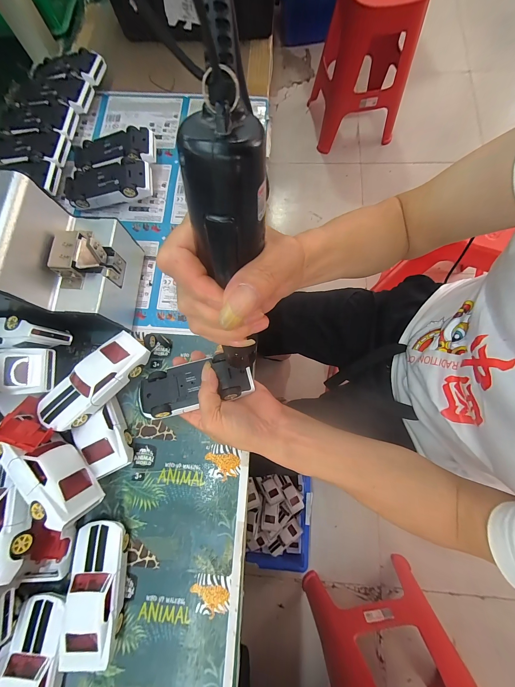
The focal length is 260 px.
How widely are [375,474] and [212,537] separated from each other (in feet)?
0.667

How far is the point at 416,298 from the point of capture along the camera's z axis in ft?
1.515

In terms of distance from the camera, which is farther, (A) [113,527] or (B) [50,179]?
(B) [50,179]

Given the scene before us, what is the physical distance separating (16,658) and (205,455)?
0.262 meters

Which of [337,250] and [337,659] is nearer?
[337,250]

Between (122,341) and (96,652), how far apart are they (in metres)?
0.324

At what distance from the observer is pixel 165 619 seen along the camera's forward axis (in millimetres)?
289

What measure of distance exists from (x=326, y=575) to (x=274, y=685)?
0.338 metres

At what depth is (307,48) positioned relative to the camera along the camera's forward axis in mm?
1689

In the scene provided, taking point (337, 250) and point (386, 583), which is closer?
point (337, 250)

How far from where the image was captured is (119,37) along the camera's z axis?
504 mm

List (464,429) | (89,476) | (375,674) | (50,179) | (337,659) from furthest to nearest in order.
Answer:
(375,674), (337,659), (50,179), (464,429), (89,476)

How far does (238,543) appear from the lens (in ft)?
0.990

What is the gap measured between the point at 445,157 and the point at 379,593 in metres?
2.081

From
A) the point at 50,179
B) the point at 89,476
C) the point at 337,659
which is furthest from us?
the point at 337,659

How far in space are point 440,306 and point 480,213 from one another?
0.190 m

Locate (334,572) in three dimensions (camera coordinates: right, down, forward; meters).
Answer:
(0.277, 0.823, 0.920)

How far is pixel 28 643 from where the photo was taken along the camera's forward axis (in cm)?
27.0

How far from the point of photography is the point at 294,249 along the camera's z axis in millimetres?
149

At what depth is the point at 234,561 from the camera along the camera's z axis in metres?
0.298

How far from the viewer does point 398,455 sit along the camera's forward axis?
305mm

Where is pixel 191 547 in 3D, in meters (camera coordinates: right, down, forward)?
(-0.077, 0.241, 0.303)

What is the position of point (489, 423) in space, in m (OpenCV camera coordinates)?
(0.240, 0.083, 0.266)
